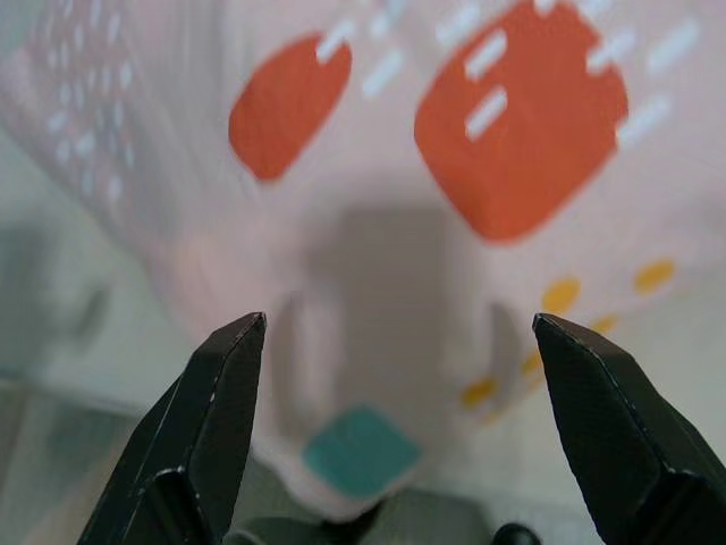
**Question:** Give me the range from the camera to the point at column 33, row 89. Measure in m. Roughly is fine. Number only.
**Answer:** 0.26

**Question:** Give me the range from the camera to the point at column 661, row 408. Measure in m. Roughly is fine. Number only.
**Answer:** 0.08

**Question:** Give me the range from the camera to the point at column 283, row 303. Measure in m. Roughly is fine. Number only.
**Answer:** 0.16

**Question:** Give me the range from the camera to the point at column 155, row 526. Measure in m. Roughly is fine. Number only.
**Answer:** 0.07

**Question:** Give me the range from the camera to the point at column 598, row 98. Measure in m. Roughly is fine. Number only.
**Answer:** 0.13

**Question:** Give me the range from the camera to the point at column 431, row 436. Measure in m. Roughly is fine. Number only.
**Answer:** 0.18

